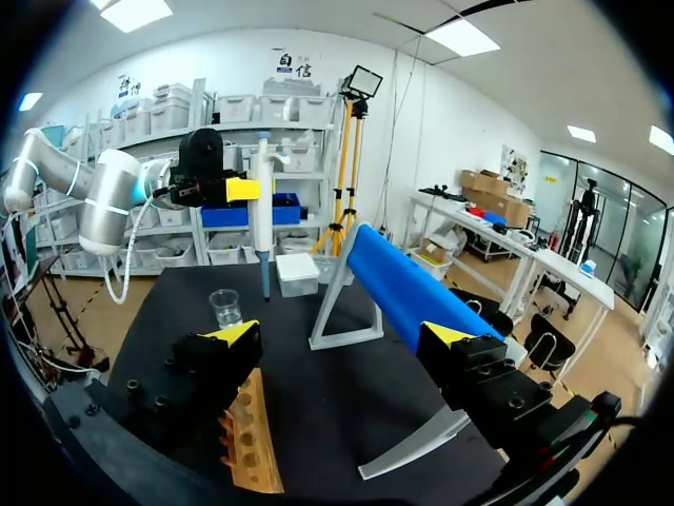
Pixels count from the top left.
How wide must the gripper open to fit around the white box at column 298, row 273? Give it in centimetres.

10.6

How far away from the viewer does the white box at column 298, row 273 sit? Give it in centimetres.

57.7

